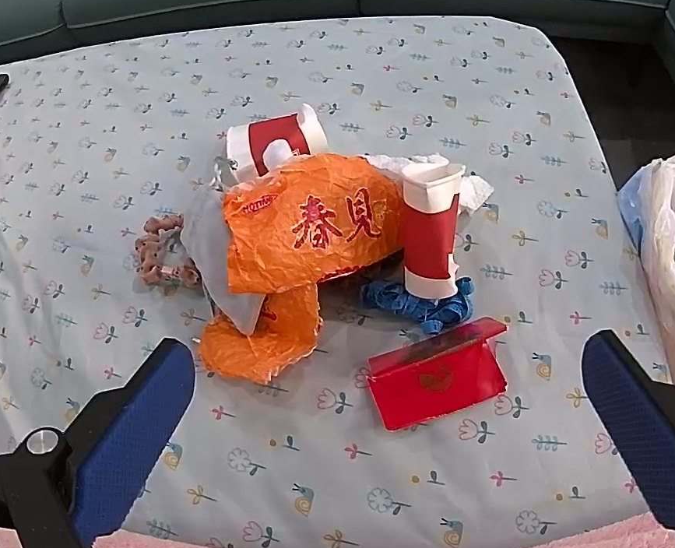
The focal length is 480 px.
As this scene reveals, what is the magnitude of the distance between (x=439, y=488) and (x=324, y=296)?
0.536ft

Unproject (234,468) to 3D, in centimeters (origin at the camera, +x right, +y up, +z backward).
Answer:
(-7.2, -13.5, -30.6)

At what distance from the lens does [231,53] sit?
0.528 metres

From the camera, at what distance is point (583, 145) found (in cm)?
40.4

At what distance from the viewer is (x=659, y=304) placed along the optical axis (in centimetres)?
31.5

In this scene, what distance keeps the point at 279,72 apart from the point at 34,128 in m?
0.330

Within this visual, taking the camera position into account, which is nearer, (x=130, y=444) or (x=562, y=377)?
(x=130, y=444)

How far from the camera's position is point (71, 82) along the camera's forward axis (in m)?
0.538

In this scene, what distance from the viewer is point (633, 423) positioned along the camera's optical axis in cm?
8.5

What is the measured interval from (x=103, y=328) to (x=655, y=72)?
4.465 feet

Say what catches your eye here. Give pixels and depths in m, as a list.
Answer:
- orange plastic bag [306,230]: 0.300 m
- red box [434,377]: 0.320 m

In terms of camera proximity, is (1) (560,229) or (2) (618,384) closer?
(2) (618,384)

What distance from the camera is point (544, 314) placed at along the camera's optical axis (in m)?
0.334

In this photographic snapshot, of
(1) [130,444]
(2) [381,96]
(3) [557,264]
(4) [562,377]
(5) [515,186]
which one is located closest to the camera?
(1) [130,444]

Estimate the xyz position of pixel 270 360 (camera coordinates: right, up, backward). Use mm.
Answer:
(-44, -56, -308)

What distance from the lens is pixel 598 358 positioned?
10.3cm

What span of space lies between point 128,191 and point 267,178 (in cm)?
20.6

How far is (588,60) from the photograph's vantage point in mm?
1075
